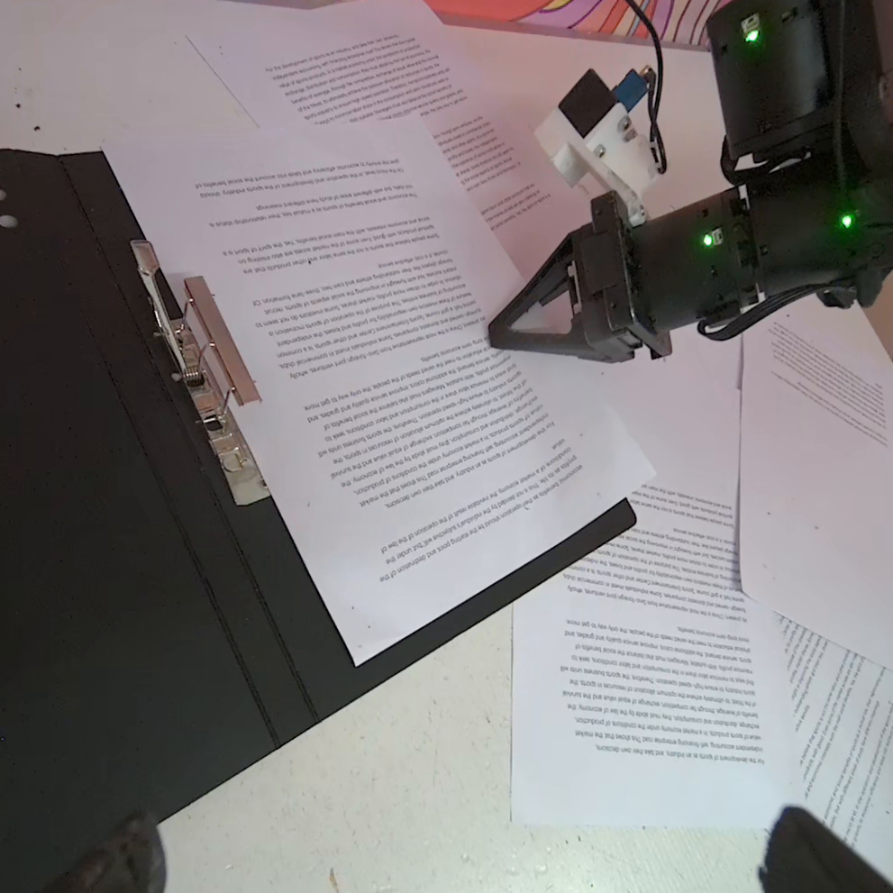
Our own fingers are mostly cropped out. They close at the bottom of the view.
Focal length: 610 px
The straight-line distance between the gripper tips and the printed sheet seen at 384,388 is 11 inches.
